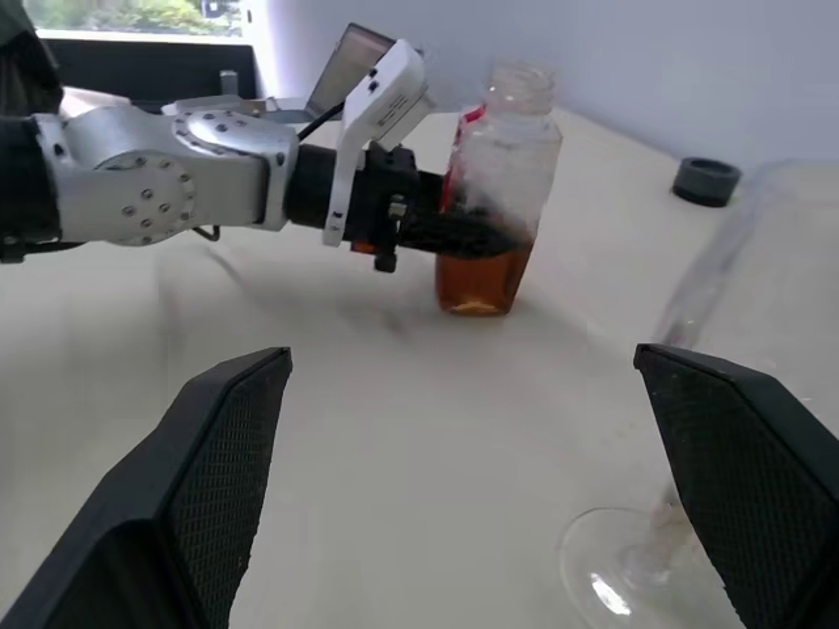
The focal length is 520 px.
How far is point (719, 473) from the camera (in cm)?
7.7
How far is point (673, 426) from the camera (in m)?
0.091
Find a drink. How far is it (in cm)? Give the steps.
Position in the image: (480, 278)
Opposite edges: (435, 289), (521, 279)
Size in the image = sqrt((521 - 435)^2 + (289 - 279)^2) = 87 px
True size: about 6.0 cm
Depth = focal length * true size / size in the image = 520 * 6.0 / 87 = 35.9 cm
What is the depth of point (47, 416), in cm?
27.4
